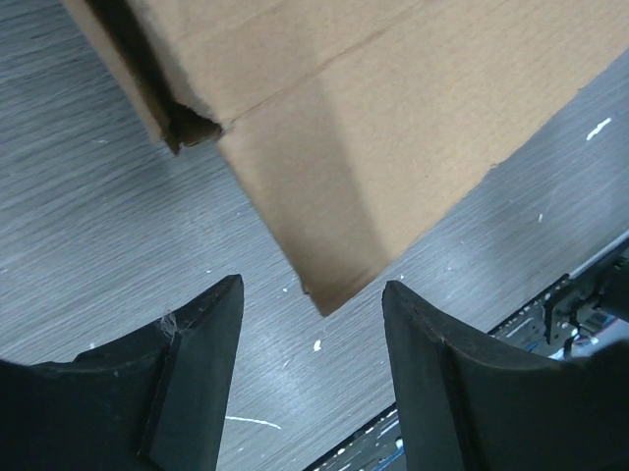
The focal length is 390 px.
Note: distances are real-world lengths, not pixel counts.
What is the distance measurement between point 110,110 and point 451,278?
0.864ft

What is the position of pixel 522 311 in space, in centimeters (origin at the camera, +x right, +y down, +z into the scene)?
(21.4, 7.7, 39.3)

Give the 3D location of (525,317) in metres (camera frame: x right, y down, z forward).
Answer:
(0.220, 0.084, 0.398)

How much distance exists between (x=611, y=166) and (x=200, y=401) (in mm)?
432

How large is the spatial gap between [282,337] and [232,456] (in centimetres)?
9.9

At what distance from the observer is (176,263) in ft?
0.647

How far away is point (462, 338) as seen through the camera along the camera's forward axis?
0.281ft

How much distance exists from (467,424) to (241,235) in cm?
16.0

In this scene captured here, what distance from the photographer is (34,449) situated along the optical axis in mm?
45

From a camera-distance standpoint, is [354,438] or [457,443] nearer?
[457,443]

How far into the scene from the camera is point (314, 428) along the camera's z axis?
11.82 inches

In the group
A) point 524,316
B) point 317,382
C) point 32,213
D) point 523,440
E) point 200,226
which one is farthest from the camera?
point 524,316

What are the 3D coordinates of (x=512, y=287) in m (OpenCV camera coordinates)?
(0.188, 0.048, 0.364)

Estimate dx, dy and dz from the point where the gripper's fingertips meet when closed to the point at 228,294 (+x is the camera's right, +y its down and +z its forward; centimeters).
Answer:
(-2.6, 0.2, -2.5)

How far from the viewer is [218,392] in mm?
114

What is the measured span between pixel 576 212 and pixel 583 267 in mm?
88

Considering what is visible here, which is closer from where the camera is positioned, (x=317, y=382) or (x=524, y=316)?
(x=317, y=382)

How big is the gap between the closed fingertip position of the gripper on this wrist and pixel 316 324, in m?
0.118

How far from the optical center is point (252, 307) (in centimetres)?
22.9

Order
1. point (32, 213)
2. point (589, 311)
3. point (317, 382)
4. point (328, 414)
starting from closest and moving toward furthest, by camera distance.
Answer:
point (32, 213), point (317, 382), point (328, 414), point (589, 311)

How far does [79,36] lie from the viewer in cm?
14.5

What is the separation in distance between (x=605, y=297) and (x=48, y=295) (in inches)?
20.12

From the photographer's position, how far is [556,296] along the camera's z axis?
1.335 ft

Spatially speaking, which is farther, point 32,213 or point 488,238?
point 488,238

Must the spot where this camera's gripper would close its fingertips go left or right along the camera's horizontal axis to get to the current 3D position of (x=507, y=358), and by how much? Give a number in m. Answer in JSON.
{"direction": "right", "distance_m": 0.038}

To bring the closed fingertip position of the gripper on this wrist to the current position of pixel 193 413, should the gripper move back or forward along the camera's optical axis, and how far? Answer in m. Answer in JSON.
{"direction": "back", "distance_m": 0.059}

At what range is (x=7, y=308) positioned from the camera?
0.168 metres
